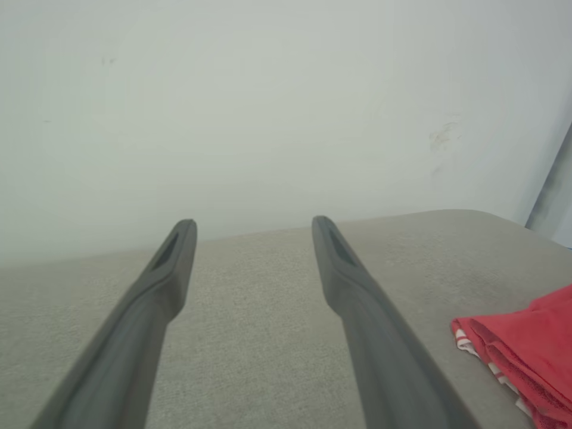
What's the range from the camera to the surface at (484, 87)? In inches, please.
28.9in, roughly.
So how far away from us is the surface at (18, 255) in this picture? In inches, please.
19.9in.
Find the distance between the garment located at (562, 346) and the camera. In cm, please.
I'd say 25.5cm.
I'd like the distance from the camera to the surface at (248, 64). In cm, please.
Maybe 51.4cm.
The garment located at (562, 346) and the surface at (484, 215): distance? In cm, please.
About 42.3cm.
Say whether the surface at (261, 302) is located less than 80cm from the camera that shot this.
Yes.
